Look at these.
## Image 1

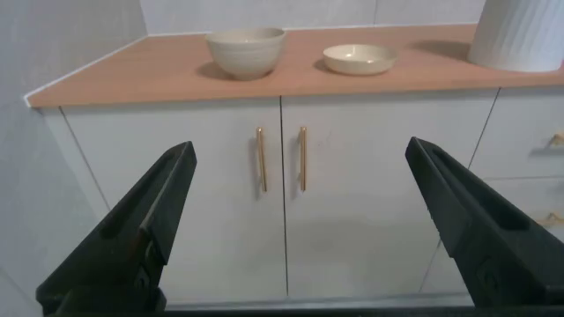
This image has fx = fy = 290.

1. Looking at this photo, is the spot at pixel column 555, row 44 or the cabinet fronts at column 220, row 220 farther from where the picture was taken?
The cabinet fronts at column 220, row 220.
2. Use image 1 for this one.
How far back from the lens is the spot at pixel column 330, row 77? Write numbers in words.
Five hundred twenty-one millimetres.
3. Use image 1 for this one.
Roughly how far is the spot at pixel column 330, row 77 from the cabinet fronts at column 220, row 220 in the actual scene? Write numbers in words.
Four hundred ten millimetres.
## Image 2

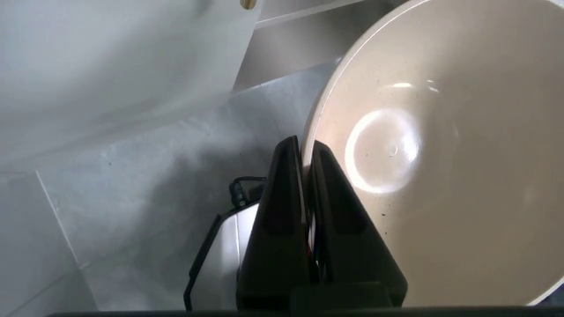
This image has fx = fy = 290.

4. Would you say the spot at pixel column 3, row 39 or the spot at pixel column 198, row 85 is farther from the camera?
The spot at pixel column 198, row 85.
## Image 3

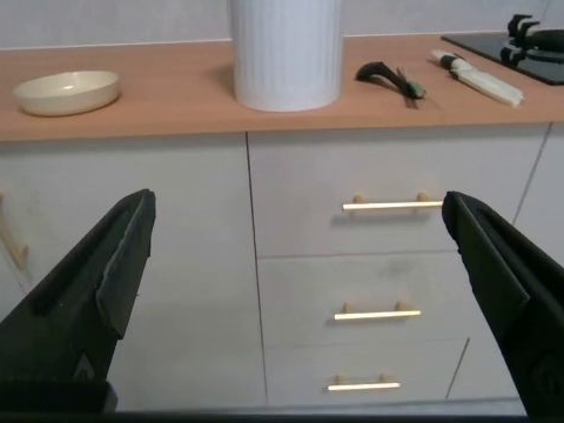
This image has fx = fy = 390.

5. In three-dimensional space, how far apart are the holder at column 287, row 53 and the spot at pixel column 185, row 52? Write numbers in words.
Four hundred seventy-two millimetres.
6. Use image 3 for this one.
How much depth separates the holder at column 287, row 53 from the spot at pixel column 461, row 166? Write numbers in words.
Ninety-one millimetres.
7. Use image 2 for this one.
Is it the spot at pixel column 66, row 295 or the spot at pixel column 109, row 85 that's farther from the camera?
The spot at pixel column 66, row 295.
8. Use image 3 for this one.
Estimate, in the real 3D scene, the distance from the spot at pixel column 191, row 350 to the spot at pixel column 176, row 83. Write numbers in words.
Four hundred eighty-three millimetres.
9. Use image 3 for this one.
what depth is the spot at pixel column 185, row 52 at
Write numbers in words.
Eight hundred twenty-seven millimetres.
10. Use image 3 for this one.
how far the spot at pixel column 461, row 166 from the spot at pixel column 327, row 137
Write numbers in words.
One hundred ninety-three millimetres.
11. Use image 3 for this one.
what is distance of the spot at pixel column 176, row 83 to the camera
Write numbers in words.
Six hundred one millimetres.
